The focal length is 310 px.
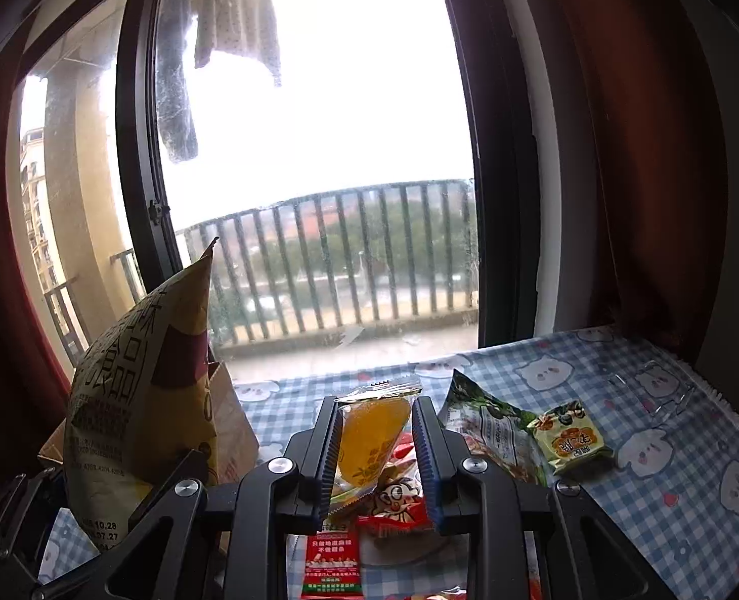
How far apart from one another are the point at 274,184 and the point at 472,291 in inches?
21.06

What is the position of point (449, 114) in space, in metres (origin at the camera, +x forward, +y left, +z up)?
(0.594, -0.174, 0.419)

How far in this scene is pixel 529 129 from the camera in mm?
520

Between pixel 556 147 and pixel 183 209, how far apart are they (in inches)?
32.05

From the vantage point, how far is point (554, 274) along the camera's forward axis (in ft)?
1.90

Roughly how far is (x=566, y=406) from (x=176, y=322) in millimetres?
438

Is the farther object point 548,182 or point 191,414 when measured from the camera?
point 548,182

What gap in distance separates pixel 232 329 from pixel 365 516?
2.055ft

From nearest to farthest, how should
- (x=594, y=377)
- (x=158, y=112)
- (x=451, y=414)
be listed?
(x=451, y=414) < (x=594, y=377) < (x=158, y=112)

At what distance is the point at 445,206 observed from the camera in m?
0.68

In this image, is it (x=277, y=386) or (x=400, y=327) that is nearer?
(x=277, y=386)

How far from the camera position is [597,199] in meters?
0.49

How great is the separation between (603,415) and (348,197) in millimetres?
634

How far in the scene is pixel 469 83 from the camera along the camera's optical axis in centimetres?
53.5

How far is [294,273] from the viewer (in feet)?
2.34

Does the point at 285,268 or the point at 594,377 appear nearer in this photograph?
the point at 594,377

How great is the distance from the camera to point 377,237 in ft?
2.28

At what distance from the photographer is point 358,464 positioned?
0.378 feet

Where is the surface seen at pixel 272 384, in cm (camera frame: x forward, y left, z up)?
(54.5, 18.1, -15.4)

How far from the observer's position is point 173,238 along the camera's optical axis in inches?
25.09

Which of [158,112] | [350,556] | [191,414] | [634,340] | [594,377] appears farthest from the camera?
[158,112]

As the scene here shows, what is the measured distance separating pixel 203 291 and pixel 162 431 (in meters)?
0.06

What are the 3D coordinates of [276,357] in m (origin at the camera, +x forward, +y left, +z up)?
(0.790, 0.247, -0.148)
